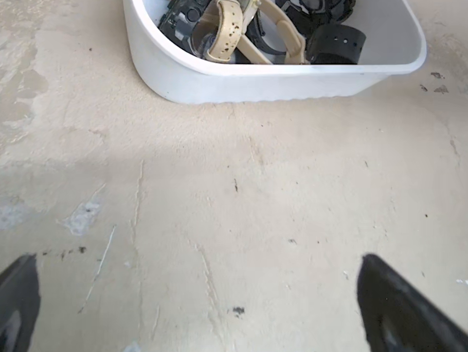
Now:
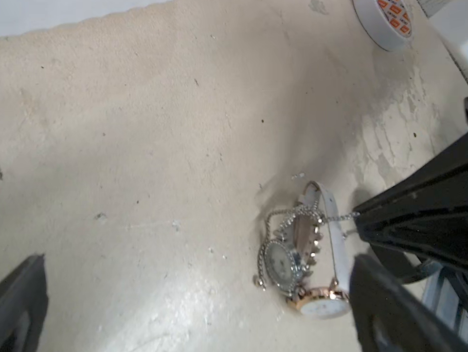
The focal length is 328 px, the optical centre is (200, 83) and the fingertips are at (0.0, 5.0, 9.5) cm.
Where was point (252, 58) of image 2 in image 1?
[416, 156]
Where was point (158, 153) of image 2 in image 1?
[335, 211]
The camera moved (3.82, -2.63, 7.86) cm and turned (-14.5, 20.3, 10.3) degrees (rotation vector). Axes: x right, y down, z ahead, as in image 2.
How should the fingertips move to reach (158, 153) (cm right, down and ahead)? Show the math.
Same point in image 1: (335, 211)
Lens distortion: small
With the camera's turn undone = (335, 211) rotated by (14.5, -20.3, -10.3) degrees = (219, 103)
Parallax in x = 219 − 158 = 61 px
Pixels from centre = 219 − 200 = 19 px
Depth = (focal length × move right − pixels from centre × move ahead) / parallax = (328 × 3.82 − 19 × 7.86) / 61 = (1252.96 − 149.34) / 61 = 1103.62 / 61 = 18.1 cm
Right of the camera ≈ -2.3 cm
Down from the camera ≈ 3.6 cm
Offset = (right, down, depth) − fingertips = (-2.3, 3.6, 18.1) − (0.0, 5.0, 9.5) = (-2.3, -1.4, 8.6) cm
Between the fingers? no
